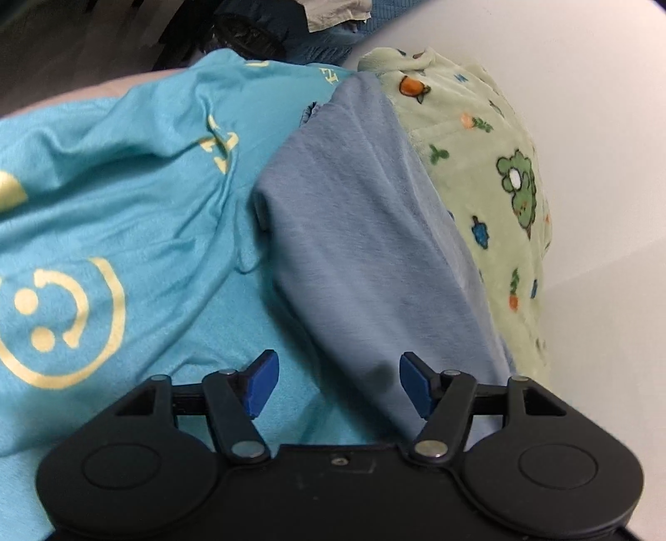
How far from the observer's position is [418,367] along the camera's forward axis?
11.9 cm

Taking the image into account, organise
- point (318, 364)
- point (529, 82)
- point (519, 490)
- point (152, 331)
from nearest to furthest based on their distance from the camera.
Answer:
point (519, 490)
point (152, 331)
point (318, 364)
point (529, 82)

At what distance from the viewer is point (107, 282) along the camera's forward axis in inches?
4.38

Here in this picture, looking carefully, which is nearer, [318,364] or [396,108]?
[318,364]

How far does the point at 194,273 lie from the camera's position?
154 millimetres

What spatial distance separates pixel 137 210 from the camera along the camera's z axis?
13.7 cm

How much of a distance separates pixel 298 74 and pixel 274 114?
0.483 ft

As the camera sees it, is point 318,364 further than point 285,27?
No

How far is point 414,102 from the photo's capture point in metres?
0.462

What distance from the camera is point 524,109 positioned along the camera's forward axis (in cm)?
79.5

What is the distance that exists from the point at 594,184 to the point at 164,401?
1.305m

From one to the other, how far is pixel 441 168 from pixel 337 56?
0.644m

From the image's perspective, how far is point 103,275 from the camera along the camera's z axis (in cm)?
11.1

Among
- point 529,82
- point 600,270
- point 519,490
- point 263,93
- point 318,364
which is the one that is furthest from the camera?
point 600,270

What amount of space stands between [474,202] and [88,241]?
535 millimetres

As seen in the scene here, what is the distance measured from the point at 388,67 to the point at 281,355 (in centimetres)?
50.0

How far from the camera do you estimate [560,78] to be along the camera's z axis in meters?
0.668

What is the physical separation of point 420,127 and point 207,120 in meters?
0.388

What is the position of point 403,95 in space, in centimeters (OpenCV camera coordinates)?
(10.9, -32.6, 45.5)

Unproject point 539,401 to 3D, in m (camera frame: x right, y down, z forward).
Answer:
(0.061, 0.036, 0.076)

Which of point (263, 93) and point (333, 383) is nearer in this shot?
point (333, 383)

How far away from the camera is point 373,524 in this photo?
0.130 feet

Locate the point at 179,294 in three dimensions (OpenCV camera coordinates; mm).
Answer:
(-82, 5, 143)
